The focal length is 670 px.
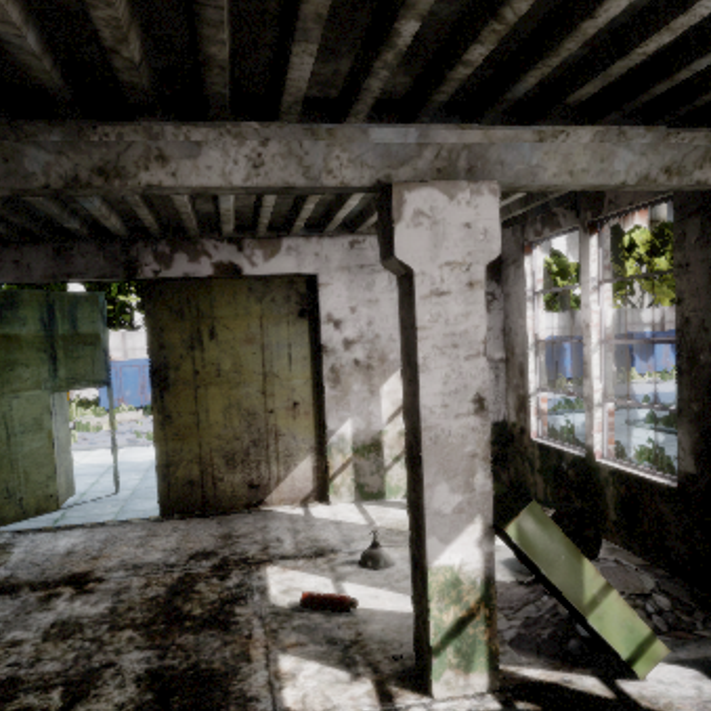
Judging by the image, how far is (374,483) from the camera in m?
11.4

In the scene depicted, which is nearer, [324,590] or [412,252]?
[412,252]

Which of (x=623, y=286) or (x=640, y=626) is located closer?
(x=640, y=626)

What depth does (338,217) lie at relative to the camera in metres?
9.53

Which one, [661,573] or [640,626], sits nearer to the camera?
[640,626]

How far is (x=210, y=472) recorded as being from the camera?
11.2 metres

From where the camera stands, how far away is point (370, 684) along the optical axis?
5.36 meters

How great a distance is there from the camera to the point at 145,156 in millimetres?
4704

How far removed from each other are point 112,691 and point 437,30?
18.2 feet

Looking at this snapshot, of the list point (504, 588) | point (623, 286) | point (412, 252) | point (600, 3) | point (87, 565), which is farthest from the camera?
point (623, 286)

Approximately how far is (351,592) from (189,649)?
6.22ft

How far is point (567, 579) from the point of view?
504cm

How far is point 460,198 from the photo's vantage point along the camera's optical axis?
5.05 meters

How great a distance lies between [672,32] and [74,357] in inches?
430

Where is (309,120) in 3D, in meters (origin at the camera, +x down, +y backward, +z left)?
(-1.83, -5.32, 0.36)

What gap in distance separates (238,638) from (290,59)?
507 centimetres

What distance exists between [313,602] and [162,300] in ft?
19.7

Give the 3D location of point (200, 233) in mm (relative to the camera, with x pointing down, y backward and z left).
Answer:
(-1908, -10726, 2447)

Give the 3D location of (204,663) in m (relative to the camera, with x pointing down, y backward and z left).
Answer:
(2.74, -5.88, 1.34)

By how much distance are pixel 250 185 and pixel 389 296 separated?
659 centimetres

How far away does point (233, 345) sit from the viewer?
11.2 metres

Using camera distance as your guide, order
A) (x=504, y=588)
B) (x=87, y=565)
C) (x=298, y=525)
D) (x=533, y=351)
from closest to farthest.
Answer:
(x=504, y=588) < (x=87, y=565) < (x=298, y=525) < (x=533, y=351)

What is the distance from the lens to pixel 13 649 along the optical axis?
6.40 metres
